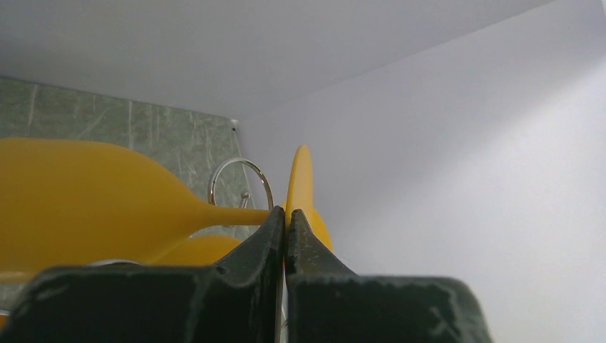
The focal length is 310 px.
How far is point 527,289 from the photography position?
2.269 ft

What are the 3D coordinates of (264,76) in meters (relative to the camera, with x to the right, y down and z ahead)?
(-0.078, -0.199, 0.629)

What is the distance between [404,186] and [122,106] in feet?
2.076

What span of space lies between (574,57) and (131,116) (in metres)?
0.886

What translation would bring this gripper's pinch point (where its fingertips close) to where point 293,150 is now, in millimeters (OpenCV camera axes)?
(-18, -82, 713)

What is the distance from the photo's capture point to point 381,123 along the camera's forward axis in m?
0.776

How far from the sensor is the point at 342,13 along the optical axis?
467mm

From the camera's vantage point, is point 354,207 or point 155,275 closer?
point 155,275

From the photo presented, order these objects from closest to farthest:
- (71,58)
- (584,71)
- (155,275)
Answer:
(155,275), (71,58), (584,71)

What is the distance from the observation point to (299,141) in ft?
2.801

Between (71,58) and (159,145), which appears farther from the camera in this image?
(159,145)

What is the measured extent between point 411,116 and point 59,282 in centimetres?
79.0

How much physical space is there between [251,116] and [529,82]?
0.682 m

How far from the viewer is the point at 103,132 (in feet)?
1.599

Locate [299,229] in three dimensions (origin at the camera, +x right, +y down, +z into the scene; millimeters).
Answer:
(-1, 20, 108)

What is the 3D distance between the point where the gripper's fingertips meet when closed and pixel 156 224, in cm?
6.4

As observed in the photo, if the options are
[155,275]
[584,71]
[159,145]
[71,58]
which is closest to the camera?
[155,275]

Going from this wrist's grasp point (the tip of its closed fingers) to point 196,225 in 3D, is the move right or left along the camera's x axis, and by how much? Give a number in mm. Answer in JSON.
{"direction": "left", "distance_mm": 47}

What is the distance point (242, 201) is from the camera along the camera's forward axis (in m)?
0.786

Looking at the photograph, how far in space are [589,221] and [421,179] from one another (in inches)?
13.69

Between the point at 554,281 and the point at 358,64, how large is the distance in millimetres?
651

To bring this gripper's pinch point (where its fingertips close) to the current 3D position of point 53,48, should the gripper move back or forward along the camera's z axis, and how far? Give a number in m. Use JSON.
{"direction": "forward", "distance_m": 0.212}

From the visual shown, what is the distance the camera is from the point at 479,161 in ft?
2.322

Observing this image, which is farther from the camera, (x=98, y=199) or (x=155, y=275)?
(x=98, y=199)

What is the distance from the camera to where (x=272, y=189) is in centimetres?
89.1

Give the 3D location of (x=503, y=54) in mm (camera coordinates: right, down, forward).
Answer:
(447, -263, 676)

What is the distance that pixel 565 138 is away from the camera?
25.60 inches
